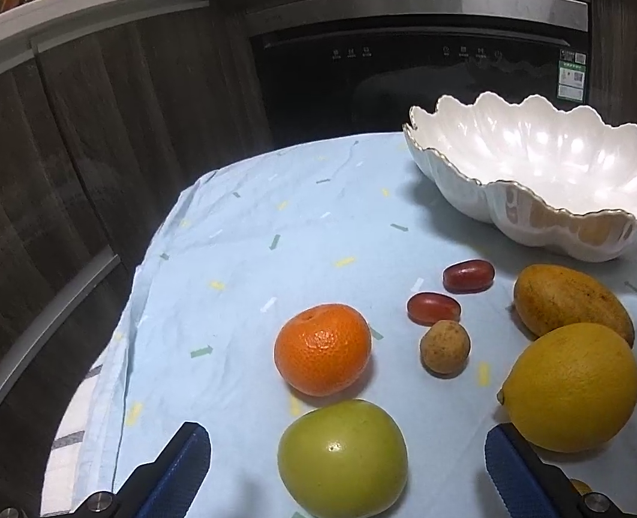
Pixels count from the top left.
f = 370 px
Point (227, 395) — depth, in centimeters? approximately 18.0 cm
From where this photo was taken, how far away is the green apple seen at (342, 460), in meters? approximately 0.105 m
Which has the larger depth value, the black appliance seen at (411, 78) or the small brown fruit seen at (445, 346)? the black appliance
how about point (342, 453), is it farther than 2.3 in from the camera yep
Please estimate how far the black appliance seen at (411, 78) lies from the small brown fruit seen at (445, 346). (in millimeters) approximately 537 mm
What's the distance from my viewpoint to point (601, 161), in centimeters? approximately 30.5 cm
